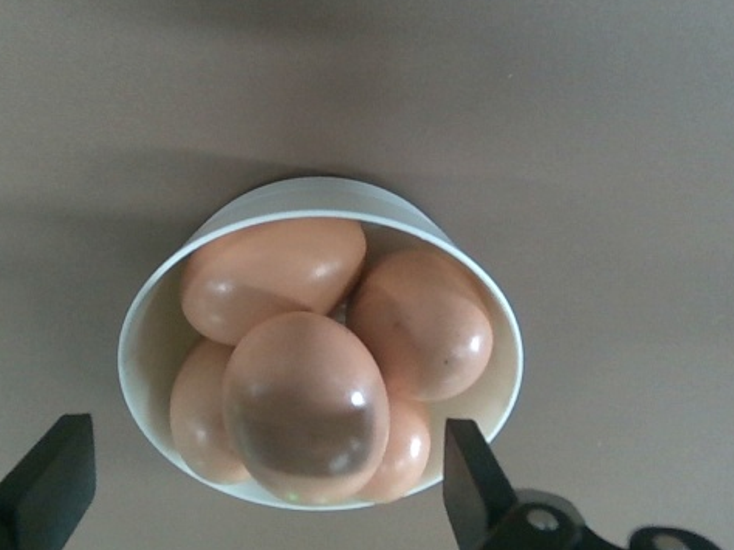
How big is the sideways gap from the hand to the bowl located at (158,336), and which way? Tell me briefly.
=> Probably 1.5 inches left.
Distance and direction, both horizontal and vertical, from the gripper's aim to the topmost egg? Tell me briefly.
=> Just 0.2 inches left and 1.7 inches up.
How far do you have to raise or lower the gripper, in its own frame, to point straight at the bowl? Tell me briefly.
=> Target offset 0.7 inches up.
Is the gripper going to be short of the bowl even after moving 0.62 inches in the direction it points? Write 1 for yes and 0 for no.
=> 1
